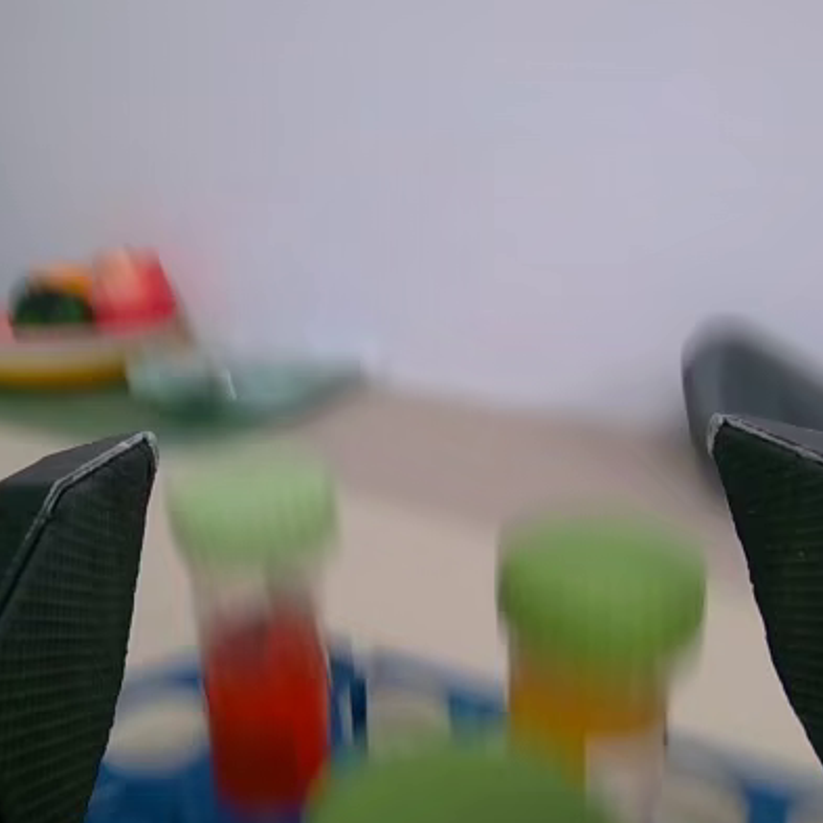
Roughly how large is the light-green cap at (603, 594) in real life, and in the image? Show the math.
Real size ≈ 3.1 cm
Edges: (499, 594), (704, 594)
Size in the image = 704 − 499 = 205 px
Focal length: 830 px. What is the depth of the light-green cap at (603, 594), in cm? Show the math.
Depth = focal length × real size ÷ size in the image = 830 × 3.1 ÷ 205 = 12.6 cm
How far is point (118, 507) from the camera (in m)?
0.087
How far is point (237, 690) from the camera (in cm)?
16.5
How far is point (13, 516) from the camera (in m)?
0.069
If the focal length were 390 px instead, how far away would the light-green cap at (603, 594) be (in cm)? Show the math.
Depth = focal length × real size ÷ size in the image = 390 × 3.1 ÷ 205 = 5.9 cm
